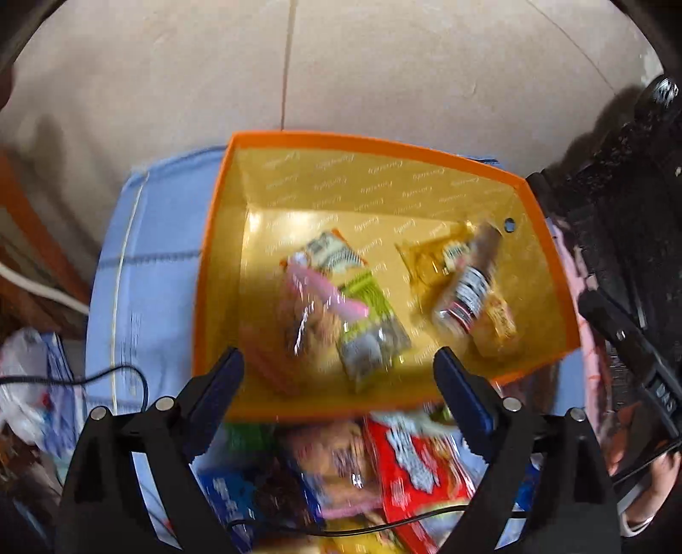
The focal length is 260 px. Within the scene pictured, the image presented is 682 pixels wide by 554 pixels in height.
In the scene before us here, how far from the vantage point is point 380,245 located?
11.39 inches

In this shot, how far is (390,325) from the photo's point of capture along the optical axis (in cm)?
24.7

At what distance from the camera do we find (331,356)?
0.766 ft

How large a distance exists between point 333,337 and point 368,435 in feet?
0.315

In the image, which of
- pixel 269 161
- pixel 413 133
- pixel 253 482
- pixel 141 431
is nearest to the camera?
pixel 141 431

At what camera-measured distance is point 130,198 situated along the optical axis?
0.252 metres

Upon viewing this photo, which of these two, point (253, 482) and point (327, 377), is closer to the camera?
point (253, 482)

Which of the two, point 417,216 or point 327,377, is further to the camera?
point 417,216

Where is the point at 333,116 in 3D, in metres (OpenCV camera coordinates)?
(-0.006, -0.207, 0.282)

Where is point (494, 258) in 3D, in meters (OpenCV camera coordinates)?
(0.178, -0.027, 0.261)

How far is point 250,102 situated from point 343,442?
0.360 metres

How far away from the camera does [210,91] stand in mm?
212

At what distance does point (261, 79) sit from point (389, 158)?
17.1cm

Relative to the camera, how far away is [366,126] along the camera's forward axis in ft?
0.993

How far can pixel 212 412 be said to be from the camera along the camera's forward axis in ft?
0.245

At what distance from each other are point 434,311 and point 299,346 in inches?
5.56

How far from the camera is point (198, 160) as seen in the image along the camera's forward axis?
0.924ft

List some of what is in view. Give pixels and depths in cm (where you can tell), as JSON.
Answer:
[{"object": "green packet", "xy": [371, 333], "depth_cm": 24.1}, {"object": "orange box", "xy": [383, 144], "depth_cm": 20.8}, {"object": "pink-and-clear packet", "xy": [315, 307]}, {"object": "dark bar wrapper", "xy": [469, 290], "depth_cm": 24.0}, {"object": "blue cloth", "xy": [141, 272], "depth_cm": 22.5}, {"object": "tiled floor", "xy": [341, 64], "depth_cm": 21.1}]
